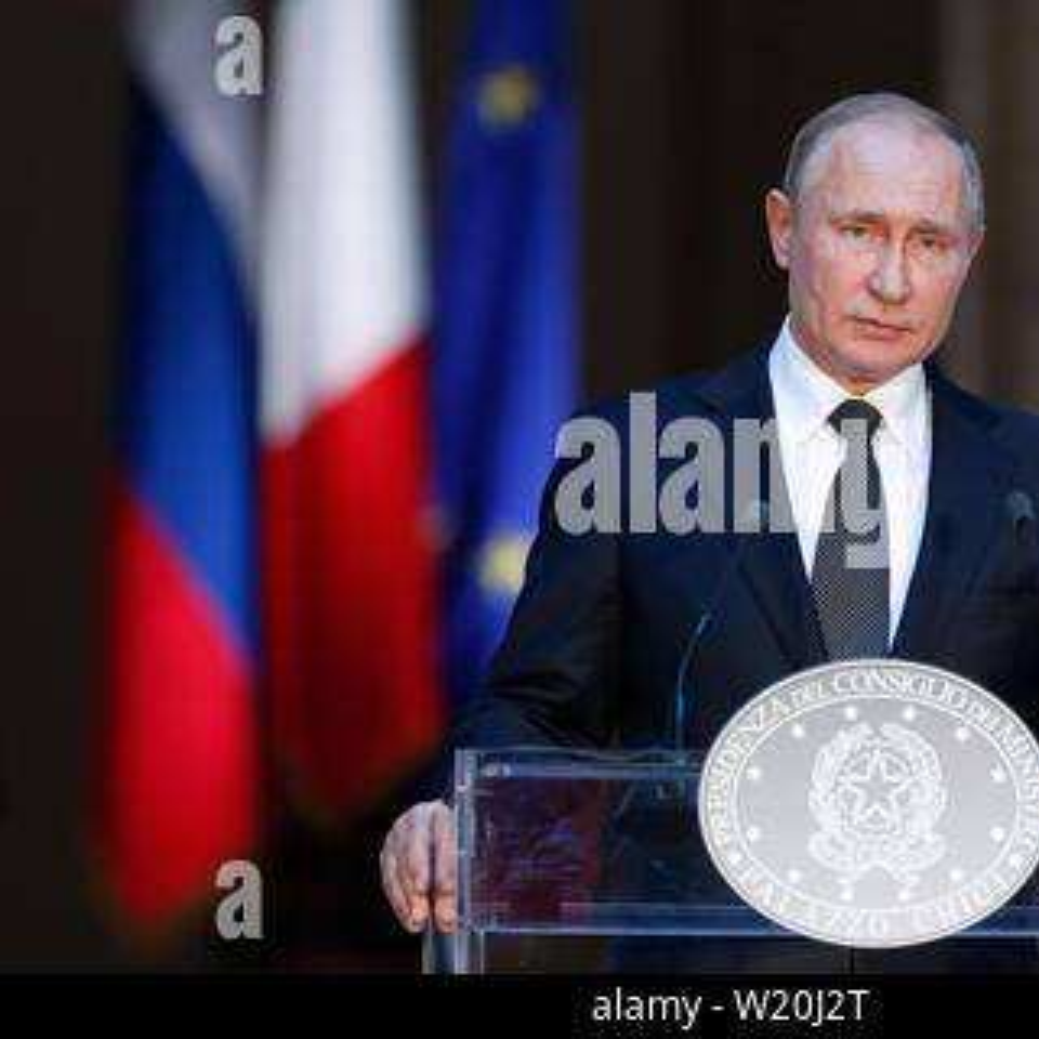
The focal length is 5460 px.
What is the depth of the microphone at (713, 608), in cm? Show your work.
Opposite edges: (771, 495), (674, 748)
Actual size parallel to the image plane ≈ 27.8 cm
Apparent size = √((771 - 674)² + (748 - 495)²) = 271 px
Depth = focal length · actual size / apparent size = 5460 · 27.8 / 271 = 560.1 cm
